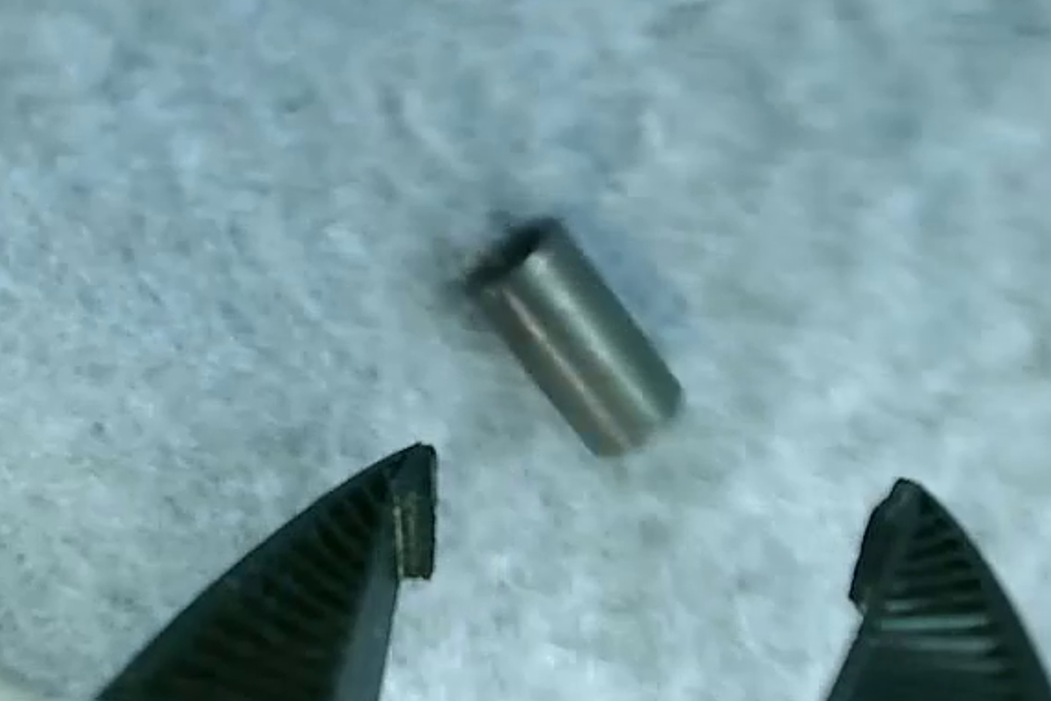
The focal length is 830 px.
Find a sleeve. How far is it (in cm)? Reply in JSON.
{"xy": [577, 332], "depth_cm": 12.1}
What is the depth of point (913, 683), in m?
0.08
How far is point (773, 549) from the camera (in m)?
0.15
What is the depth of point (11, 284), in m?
0.14
